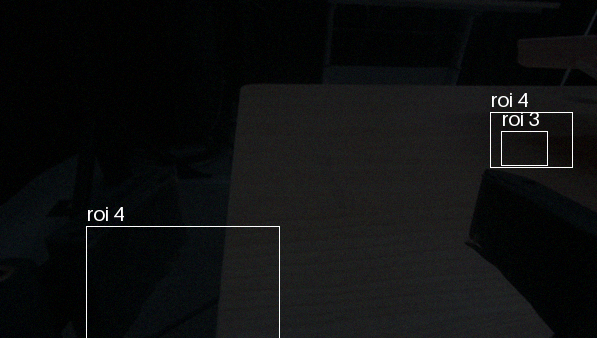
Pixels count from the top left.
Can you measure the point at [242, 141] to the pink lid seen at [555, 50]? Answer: 31.3 cm.
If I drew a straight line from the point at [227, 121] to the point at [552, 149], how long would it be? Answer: 108.0 cm.
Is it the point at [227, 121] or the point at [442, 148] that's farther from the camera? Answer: The point at [227, 121].
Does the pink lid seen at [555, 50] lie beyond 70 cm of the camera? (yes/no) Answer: No.
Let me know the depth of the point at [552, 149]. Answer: 29.1 cm.
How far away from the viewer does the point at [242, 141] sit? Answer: 26.7 cm.
